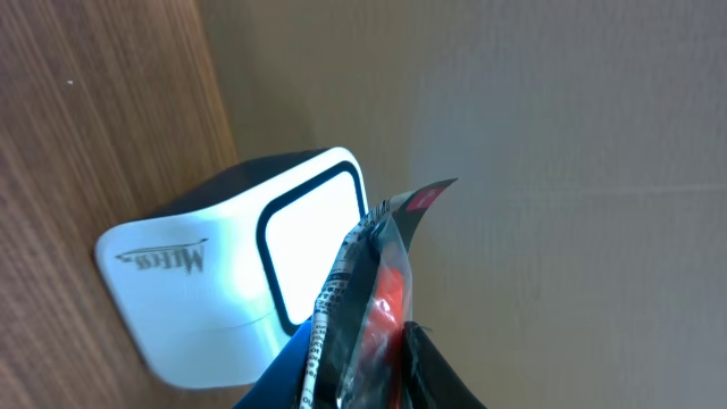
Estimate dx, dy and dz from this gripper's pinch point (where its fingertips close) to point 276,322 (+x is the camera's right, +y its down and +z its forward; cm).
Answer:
(-3.8, 2.0, 7.6)

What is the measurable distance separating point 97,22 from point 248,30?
0.099 meters

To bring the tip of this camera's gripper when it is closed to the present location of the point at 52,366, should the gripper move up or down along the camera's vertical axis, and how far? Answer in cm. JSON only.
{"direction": "down", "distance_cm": 2.6}

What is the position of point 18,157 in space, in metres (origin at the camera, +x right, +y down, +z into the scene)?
(-0.121, -0.017, 0.130)

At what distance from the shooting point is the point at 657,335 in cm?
27.1

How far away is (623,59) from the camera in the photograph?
21.0cm

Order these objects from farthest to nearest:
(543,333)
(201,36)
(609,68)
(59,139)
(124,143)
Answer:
(543,333), (201,36), (609,68), (124,143), (59,139)

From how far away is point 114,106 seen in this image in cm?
16.8

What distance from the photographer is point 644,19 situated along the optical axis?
0.660 feet

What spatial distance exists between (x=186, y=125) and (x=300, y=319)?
13.0 cm

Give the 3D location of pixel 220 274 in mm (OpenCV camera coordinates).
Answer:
(-57, 29, 150)

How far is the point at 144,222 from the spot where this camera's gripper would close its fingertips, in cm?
10.1

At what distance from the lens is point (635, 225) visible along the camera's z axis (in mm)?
244

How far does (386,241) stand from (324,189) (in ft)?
0.337

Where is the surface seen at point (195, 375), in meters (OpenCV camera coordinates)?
(-0.077, 0.081, 0.172)

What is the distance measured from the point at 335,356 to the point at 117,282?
0.418 feet

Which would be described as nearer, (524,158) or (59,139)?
(59,139)

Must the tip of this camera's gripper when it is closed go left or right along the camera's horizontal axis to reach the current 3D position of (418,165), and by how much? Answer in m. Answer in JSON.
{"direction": "right", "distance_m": 0.041}

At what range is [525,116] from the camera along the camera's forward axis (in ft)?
0.763

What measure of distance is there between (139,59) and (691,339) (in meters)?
0.402

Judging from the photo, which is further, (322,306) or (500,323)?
(500,323)

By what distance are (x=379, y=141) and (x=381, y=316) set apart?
0.615 feet

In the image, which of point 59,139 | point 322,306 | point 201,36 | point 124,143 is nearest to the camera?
point 322,306

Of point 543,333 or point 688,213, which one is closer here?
point 688,213

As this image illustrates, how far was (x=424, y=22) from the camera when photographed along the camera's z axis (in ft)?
0.733

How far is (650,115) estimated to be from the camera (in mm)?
218

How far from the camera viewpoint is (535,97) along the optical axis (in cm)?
22.7
